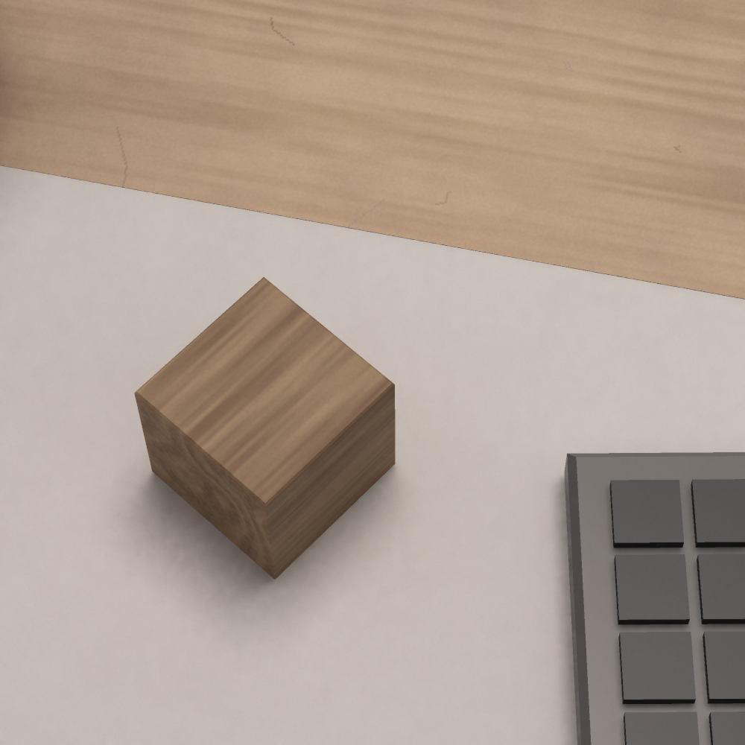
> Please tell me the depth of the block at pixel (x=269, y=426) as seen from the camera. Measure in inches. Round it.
Depth: 20 inches.
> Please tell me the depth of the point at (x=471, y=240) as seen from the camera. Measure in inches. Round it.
Depth: 22 inches.
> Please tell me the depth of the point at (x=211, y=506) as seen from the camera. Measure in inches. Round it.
Depth: 20 inches.
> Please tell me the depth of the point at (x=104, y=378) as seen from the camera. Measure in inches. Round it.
Depth: 22 inches.
